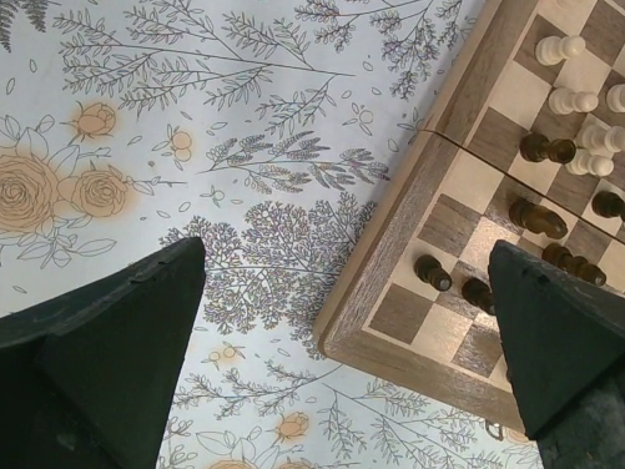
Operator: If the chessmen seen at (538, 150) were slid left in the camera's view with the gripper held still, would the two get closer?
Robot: yes
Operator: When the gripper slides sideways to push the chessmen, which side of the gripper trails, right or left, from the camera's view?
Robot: left
